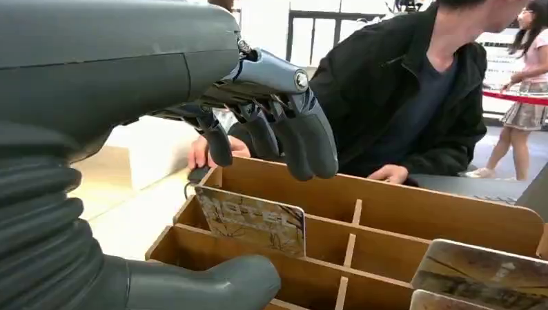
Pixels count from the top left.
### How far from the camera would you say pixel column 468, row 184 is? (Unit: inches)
It's about 21.2 inches away.

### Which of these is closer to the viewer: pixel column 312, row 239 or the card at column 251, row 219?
It looks like the card at column 251, row 219 is nearer.

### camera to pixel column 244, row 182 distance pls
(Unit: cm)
Looks like 20.6 centimeters.

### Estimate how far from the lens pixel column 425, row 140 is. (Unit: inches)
Maybe 27.6 inches.

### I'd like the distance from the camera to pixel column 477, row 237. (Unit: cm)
Its depth is about 16.1 centimeters.

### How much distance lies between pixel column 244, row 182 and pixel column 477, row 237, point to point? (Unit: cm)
~14.5 centimeters

